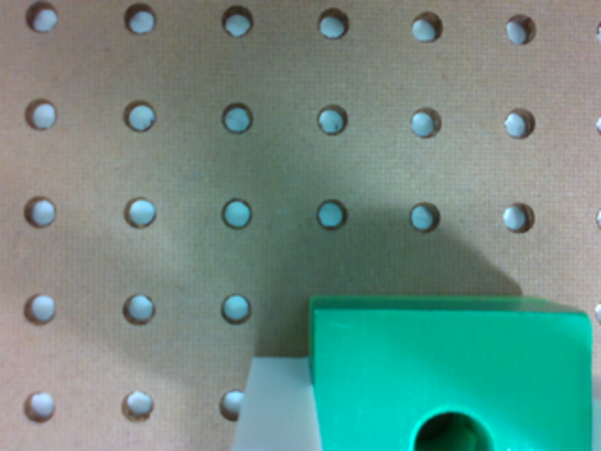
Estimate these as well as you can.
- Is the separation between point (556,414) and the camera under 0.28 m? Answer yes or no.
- Yes.
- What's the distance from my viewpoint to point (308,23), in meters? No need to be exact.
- About 0.15 m.
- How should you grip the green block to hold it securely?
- Squeeze it firmly by opposite flat sides
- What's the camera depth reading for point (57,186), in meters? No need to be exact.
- About 0.15 m.
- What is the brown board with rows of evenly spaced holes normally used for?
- Hanging tools and other items
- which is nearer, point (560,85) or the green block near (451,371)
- The green block near (451,371).
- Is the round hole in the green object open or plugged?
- The round hole looks open, with a dark interior.
